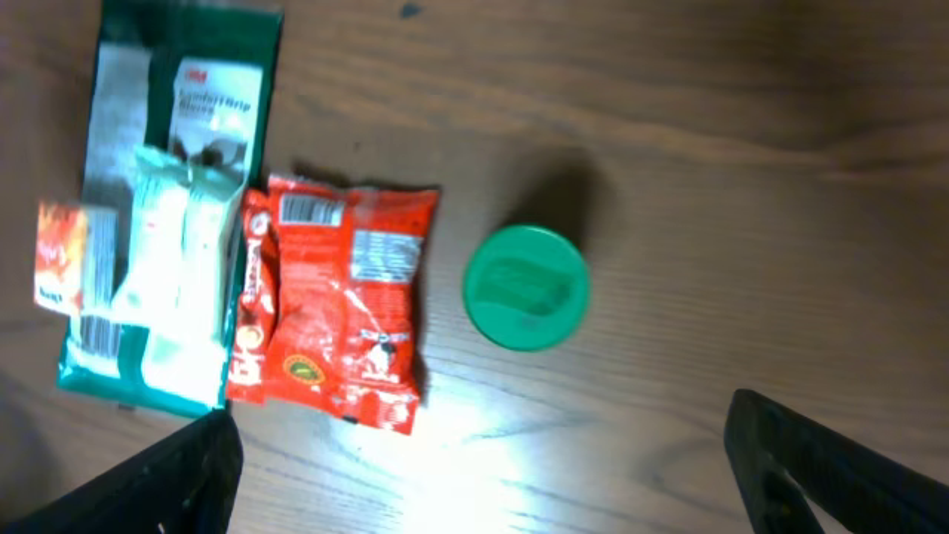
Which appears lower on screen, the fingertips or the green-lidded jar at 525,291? the fingertips
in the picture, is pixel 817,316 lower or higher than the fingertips higher
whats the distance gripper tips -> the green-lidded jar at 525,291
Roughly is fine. 0.15 meters
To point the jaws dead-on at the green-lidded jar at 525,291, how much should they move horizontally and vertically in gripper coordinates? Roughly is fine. right 0.03 meters and down 0.04 meters
